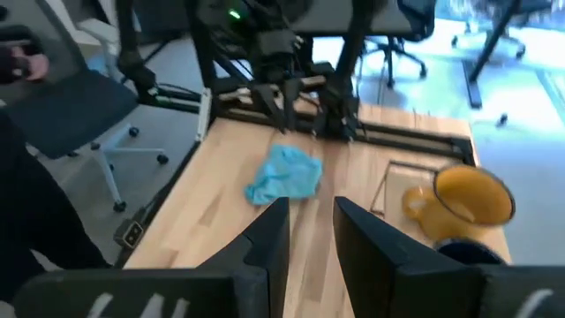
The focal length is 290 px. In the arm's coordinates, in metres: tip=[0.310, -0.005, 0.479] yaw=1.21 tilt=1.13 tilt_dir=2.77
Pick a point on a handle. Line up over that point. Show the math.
Handle: at (418, 195)
Going straight down, the gripper lands: below the picture
Gap right in the picture ≈ 0.202 m
Gap up in the picture ≈ 0.211 m
Picture right, in the arm's axes = (cos(yaw), sin(yaw)) = (cos(1.21), sin(1.21)) = (0.353, 0.936)
Picture up, in the arm's axes = (-sin(yaw), cos(yaw)) = (-0.936, 0.353)
Move = gap right · picture right + gap up · picture up = 0.202 · (0.353, 0.936) + 0.211 · (-0.936, 0.353) = (-0.126, 0.264) m
New position = tip + move = (0.310, -0.005) + (-0.126, 0.264) = (0.184, 0.259) m
Length of the move = √((-0.126)² + 0.264²) = 0.293 m
Lined up to begin with (within 0.02 m)? 0.293 ≥ 0.02, so no
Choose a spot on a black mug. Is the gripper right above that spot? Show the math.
Black mug: at (470, 252)
Going straight down, the gripper lands: below the picture
Gap right in the picture ≈ 0.236 m
Gap up in the picture ≈ 0.113 m
Picture right, in the arm's axes = (cos(yaw), sin(yaw)) = (cos(1.21), sin(1.21)) = (0.353, 0.936)
Picture up, in the arm's axes = (-sin(yaw), cos(yaw)) = (-0.936, 0.353)
Move = gap right · picture right + gap up · picture up = 0.236 · (0.353, 0.936) + 0.113 · (-0.936, 0.353) = (-0.022, 0.261) m
New position = tip + move = (0.310, -0.005) + (-0.022, 0.261) = (0.288, 0.256) m
Length of the move = √((-0.022)² + 0.261²) = 0.262 m
Lined up (within 0.02 m)? 0.262 ≥ 0.02, so no
